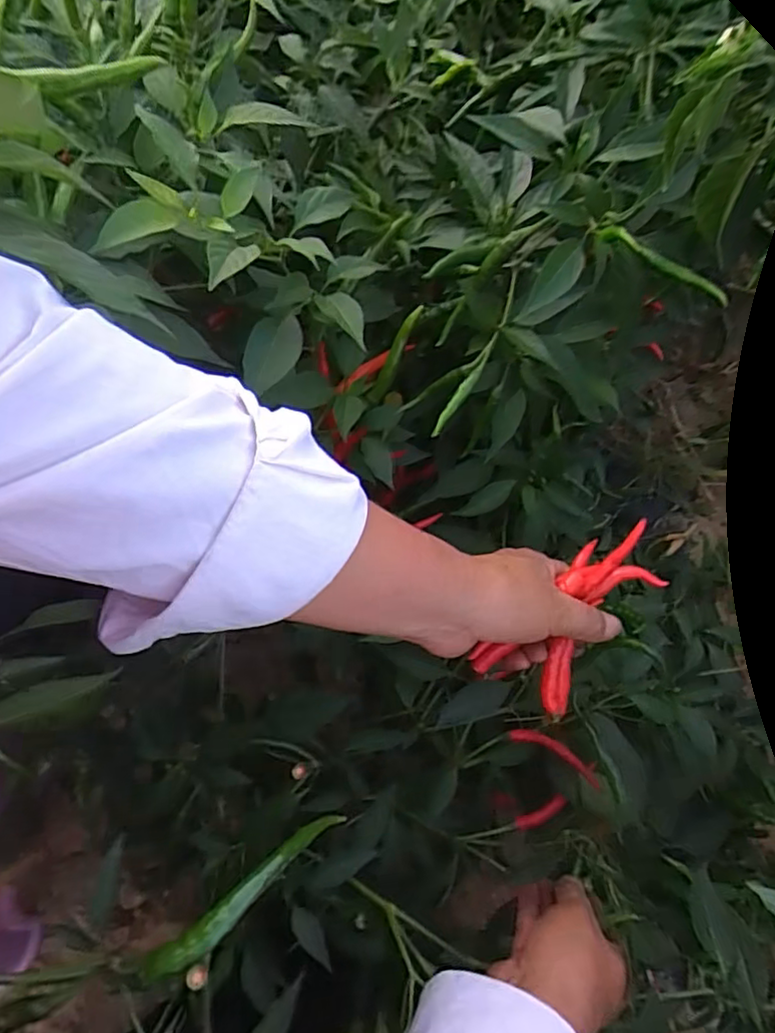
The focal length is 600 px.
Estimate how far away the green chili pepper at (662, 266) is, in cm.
29.2
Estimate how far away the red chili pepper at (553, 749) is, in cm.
48.5
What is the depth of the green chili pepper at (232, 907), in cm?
24.2
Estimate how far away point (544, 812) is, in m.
0.47
